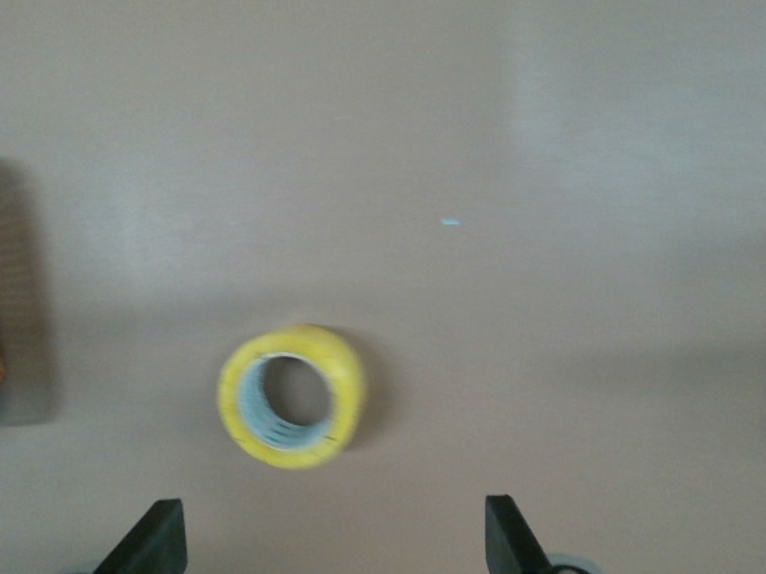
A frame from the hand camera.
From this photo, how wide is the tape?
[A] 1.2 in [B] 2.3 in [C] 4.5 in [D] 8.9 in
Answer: [C] 4.5 in
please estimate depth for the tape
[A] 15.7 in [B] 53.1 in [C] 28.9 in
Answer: [A] 15.7 in
